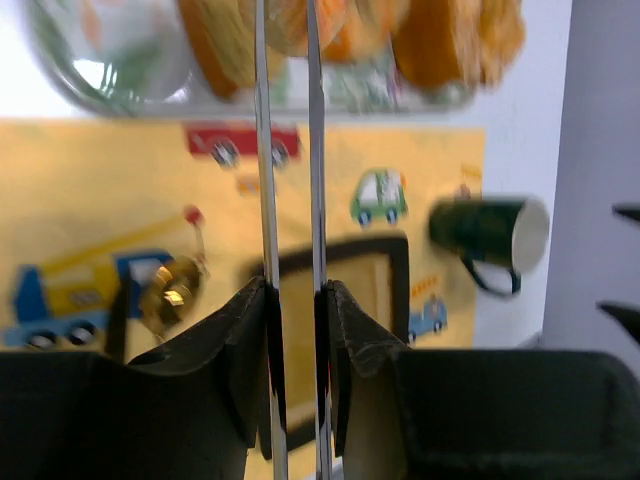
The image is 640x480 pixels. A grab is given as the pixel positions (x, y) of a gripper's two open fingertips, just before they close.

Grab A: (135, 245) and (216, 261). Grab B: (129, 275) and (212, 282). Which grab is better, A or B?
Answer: B

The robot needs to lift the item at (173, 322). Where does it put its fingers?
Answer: [[125, 304], [208, 287]]

